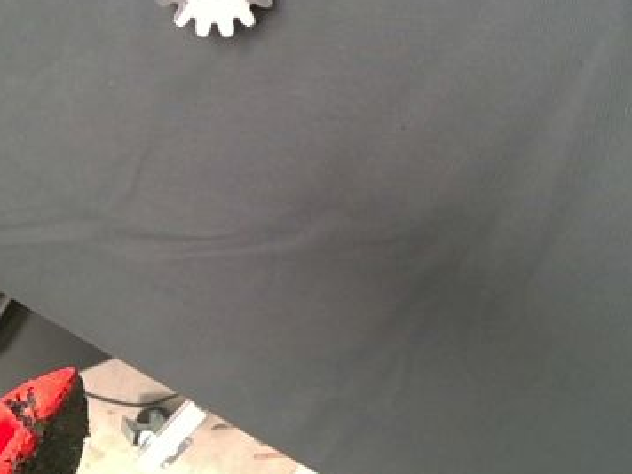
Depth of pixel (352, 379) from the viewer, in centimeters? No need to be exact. Looks like 36 centimeters.
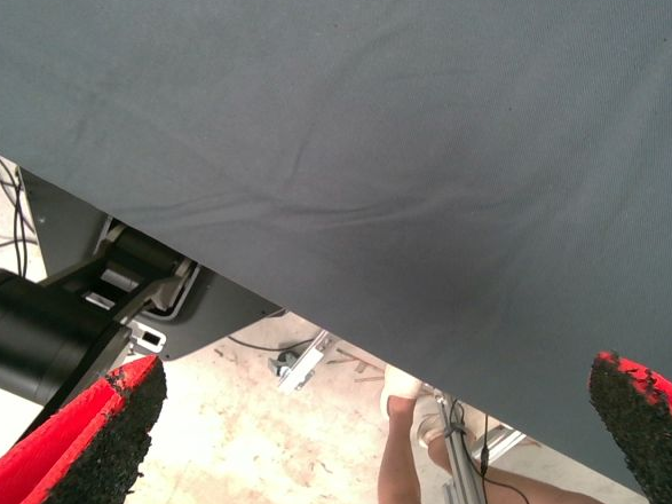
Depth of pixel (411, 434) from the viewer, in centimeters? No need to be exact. Looks like 135 centimeters.
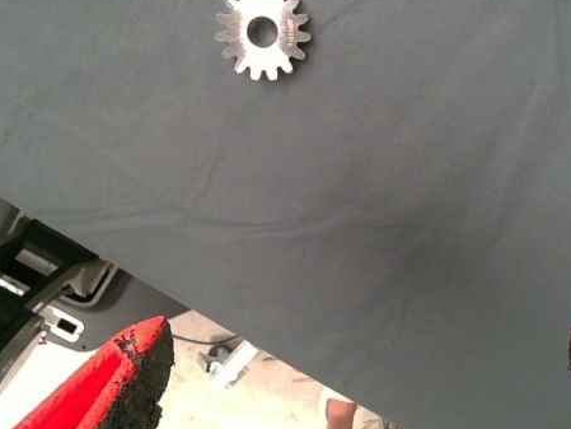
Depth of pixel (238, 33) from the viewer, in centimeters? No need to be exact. Looks like 28 centimeters.
